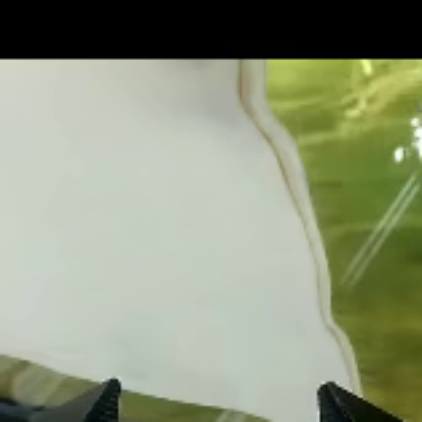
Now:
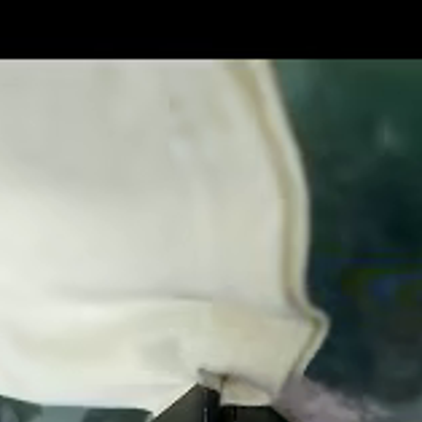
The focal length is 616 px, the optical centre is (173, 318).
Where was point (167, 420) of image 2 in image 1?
on the gripper
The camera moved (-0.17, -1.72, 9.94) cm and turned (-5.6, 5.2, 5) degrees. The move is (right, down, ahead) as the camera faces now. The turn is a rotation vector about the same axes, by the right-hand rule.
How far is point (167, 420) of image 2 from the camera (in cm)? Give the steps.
Same point in image 1: it moves with the camera, so can't triangulate
Depth ≈ 14.3 cm
